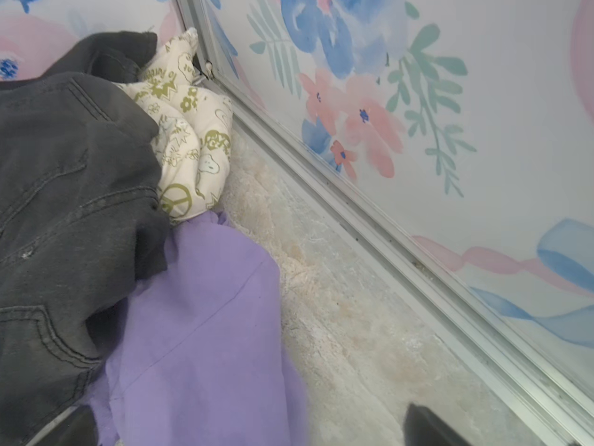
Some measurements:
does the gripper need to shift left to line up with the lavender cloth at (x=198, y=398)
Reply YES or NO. YES
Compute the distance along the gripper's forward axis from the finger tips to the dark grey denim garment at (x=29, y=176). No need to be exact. 20 cm
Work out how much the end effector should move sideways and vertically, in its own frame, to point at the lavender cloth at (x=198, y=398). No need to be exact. 3 cm left, 9 cm down
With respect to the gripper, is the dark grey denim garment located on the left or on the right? left
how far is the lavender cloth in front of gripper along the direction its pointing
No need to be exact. 8 cm
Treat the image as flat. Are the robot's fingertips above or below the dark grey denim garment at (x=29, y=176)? below
